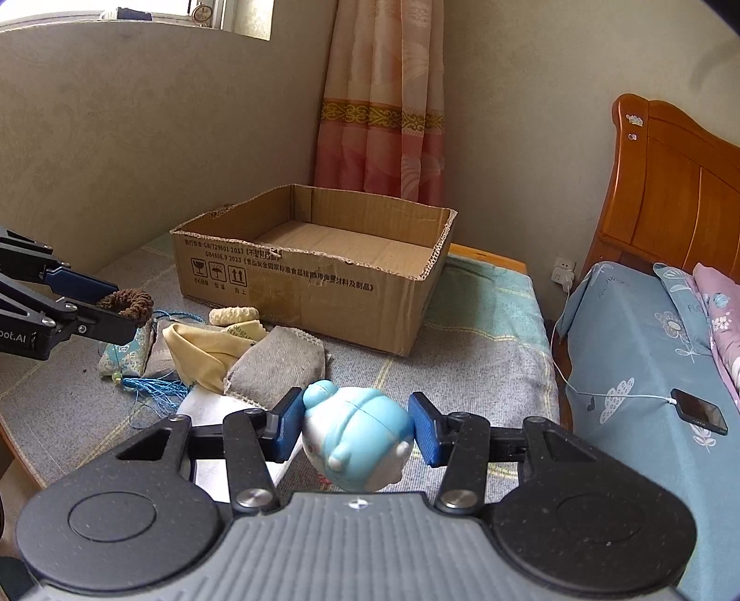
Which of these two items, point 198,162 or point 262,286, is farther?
point 198,162

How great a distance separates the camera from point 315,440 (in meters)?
0.110

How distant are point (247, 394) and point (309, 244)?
0.858ft

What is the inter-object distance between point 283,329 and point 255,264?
6.2 cm

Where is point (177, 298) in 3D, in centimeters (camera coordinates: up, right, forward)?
(0.5, -21.1, 34.0)

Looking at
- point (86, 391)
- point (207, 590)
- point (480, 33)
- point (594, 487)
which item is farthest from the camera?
point (480, 33)

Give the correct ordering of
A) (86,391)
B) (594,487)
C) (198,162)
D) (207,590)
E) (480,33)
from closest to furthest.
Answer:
(207,590) → (594,487) → (86,391) → (198,162) → (480,33)

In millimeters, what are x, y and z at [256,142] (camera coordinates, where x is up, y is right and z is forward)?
(346, -243, 671)

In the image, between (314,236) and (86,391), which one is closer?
(86,391)

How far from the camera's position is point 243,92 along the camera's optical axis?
570mm

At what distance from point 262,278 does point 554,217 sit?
3.923 feet

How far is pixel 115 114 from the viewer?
1.089 ft

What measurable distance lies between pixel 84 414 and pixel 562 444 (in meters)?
0.300

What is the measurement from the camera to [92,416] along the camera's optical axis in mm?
193

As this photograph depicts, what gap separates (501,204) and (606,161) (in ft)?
1.514

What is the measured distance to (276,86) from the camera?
2.165 ft

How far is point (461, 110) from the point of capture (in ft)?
3.555

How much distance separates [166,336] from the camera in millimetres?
218

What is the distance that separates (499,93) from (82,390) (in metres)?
1.340

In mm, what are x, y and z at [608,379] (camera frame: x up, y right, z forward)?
(-177, 561, 659)

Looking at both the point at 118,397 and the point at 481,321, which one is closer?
the point at 118,397

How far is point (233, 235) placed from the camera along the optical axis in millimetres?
403

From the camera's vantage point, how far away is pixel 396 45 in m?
0.736
